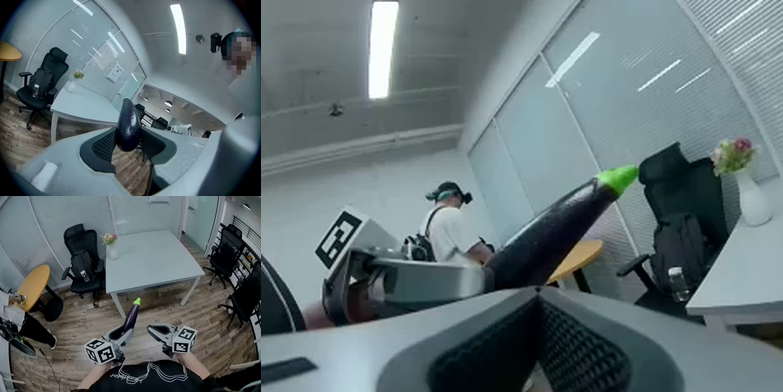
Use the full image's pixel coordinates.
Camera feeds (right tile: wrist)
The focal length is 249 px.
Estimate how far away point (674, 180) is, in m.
1.38
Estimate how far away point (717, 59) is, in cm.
114.9
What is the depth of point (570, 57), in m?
1.95
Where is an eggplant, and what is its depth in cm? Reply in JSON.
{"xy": [558, 219], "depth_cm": 16.6}
